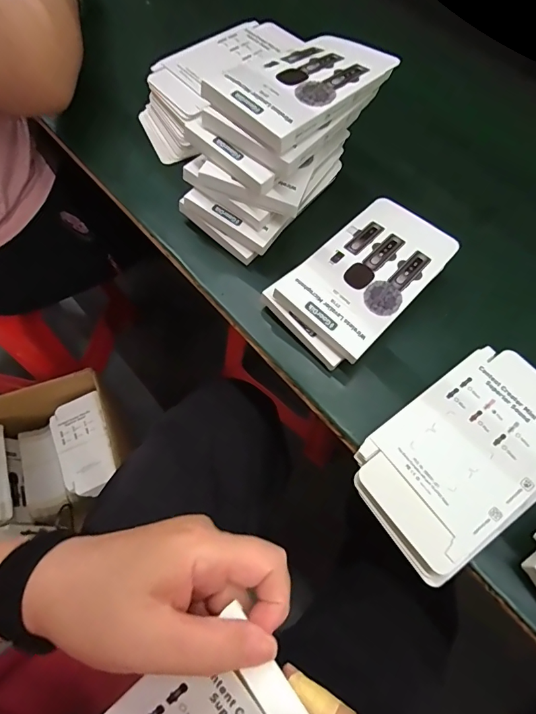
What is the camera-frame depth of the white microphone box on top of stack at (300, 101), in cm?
39.8
